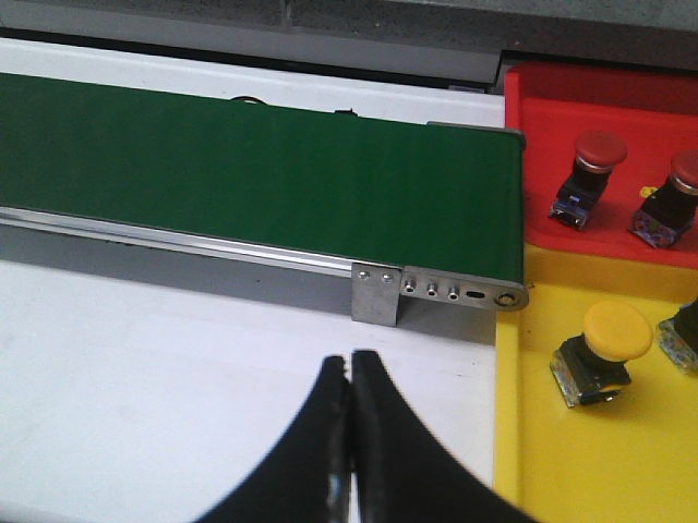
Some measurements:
can u tell if the red button @ column 600, row 147 is left or right of gripper
right
can u tell if the yellow button @ column 616, row 331 is left or right of gripper
right
can u tell if the yellow tray @ column 616, row 460 is left or right of gripper
right
Determine if the end effector, advanced 300 mm along its pointing direction, would still be short of the yellow button @ column 616, row 331. Answer yes or no.
no
How far must you still advance to be level with the yellow tray @ column 616, row 460? Answer in millimeters.
169 mm
